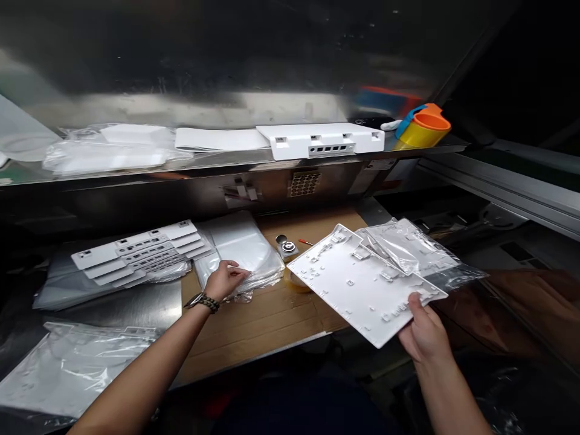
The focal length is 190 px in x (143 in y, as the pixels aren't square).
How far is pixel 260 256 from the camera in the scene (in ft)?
1.876

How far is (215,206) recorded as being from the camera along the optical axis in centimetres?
67.2

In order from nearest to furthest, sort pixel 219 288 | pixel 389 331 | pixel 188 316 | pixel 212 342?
pixel 389 331 < pixel 188 316 < pixel 219 288 < pixel 212 342

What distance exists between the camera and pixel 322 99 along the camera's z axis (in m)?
0.392

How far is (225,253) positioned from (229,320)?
227 mm

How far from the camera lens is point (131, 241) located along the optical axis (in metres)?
0.455

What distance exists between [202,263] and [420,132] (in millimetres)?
692

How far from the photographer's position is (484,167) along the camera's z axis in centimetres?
56.6

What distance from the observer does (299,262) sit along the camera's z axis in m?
0.381

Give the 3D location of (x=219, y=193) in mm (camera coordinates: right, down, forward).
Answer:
(-241, -109, 669)

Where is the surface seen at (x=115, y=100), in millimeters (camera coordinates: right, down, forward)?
(-273, -244, 318)

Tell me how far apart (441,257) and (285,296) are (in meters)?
0.470

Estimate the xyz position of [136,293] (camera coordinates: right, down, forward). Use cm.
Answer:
(-41.5, 27.4, 53.8)

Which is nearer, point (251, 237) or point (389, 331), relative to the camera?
point (389, 331)

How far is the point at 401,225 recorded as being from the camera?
2.021ft

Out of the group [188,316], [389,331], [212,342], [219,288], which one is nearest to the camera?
[389,331]

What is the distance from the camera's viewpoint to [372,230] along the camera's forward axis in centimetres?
59.7

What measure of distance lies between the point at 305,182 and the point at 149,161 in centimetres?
41.6

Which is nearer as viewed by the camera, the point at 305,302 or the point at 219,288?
the point at 219,288

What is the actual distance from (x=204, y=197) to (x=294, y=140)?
459mm

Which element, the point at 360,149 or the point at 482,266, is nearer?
the point at 360,149

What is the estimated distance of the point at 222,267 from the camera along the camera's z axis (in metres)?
0.466

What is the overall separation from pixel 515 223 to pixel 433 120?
20.10 inches
